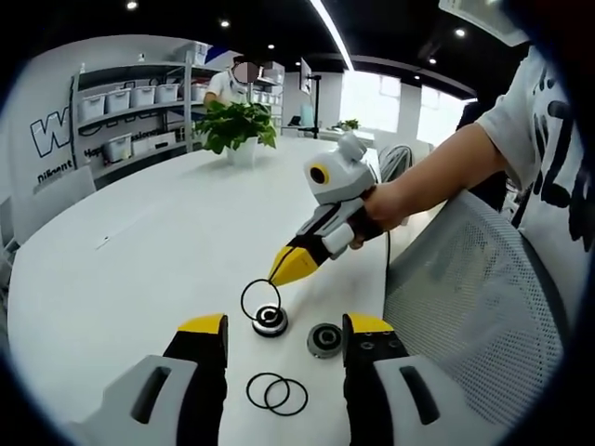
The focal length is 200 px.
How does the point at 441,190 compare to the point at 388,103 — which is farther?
the point at 388,103

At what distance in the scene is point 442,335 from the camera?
154 millimetres

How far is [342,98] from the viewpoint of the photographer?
4.315 metres

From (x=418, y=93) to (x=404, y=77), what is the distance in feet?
1.854

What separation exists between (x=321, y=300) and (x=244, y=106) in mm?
829

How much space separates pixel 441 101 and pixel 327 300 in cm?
599.9

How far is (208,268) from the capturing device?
0.295 meters

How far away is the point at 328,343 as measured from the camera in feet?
0.610

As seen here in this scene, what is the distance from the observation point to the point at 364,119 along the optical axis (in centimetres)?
438.6

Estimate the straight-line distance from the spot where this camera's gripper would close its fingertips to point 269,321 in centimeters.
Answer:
10.8

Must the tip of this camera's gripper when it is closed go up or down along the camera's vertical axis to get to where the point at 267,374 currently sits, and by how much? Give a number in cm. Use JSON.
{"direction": "down", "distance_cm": 10.0}

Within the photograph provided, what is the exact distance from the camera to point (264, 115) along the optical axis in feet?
2.448

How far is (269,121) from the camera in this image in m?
0.772

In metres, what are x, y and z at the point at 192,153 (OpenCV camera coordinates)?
(-0.681, -0.491, 1.140)

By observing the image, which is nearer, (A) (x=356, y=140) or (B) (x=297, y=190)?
(A) (x=356, y=140)

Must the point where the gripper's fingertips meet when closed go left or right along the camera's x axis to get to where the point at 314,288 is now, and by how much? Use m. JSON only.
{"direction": "right", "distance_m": 0.027}

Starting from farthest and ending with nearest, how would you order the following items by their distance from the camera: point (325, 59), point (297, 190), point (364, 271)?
point (325, 59)
point (297, 190)
point (364, 271)

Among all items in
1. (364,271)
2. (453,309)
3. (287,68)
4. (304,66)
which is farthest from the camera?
(287,68)

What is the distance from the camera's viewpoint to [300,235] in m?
0.238

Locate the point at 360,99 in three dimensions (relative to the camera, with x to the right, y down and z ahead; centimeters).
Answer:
(175.5, -334.3, 419.9)

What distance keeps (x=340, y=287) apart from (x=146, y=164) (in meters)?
2.860

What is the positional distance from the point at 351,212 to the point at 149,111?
2817mm

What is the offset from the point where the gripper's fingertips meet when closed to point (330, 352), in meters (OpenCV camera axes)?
(0.036, 0.078, 0.064)

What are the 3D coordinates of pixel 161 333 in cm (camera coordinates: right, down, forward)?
(-17.1, 13.8, 18.4)

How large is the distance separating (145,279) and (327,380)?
310 millimetres

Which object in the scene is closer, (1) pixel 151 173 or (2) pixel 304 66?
(1) pixel 151 173

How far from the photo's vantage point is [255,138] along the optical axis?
31.54 inches
